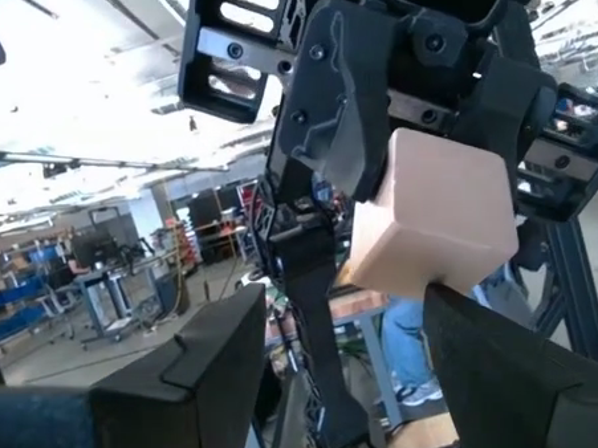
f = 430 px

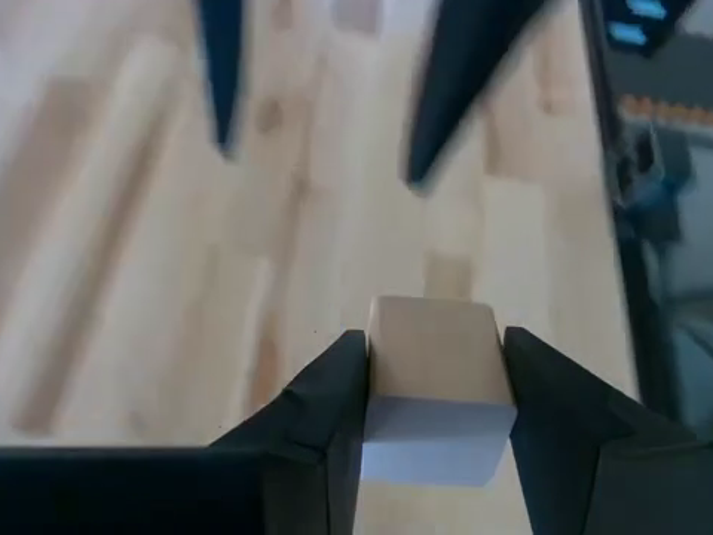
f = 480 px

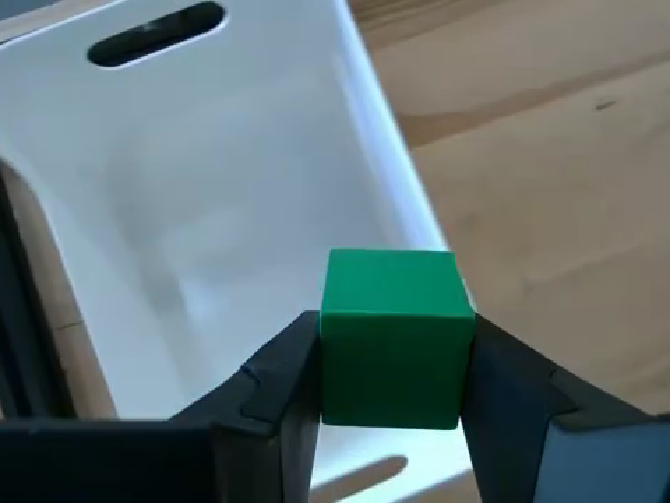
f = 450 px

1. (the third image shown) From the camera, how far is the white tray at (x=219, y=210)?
Roughly 0.24 meters from the viewpoint.
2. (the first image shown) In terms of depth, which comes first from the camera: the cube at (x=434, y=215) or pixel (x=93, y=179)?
That's the cube at (x=434, y=215).
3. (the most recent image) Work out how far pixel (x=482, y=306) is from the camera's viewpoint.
0.23 meters from the camera.
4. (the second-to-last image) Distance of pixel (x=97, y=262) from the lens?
It's roughly 0.29 meters from the lens.
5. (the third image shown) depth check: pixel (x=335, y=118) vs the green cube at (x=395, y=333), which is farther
Pixel (x=335, y=118) is farther.
